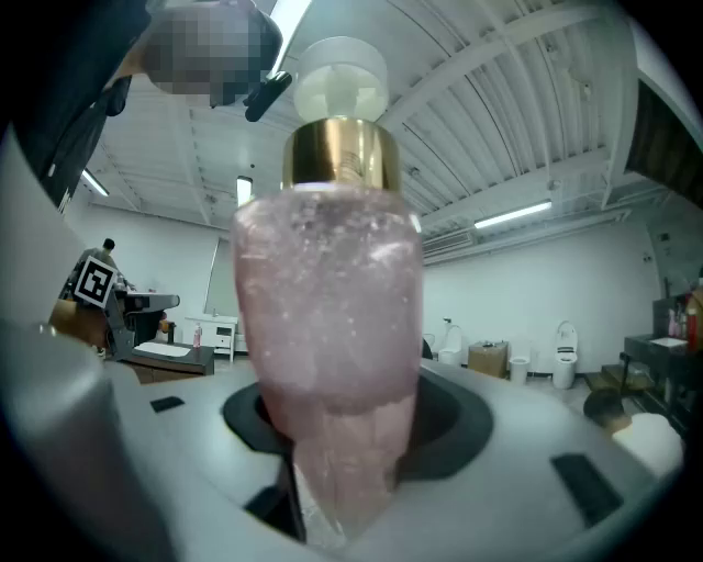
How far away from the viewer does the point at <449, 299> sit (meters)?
It's roughly 3.580 meters from the lens.
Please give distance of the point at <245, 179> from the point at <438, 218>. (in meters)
Just about 2.778 meters.
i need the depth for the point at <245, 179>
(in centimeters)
Close to 155.9 centimeters.
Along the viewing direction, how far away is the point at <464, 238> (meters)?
It's 2.821 meters away.
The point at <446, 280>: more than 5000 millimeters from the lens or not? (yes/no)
no
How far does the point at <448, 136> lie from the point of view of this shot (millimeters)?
1233 millimeters, roughly.
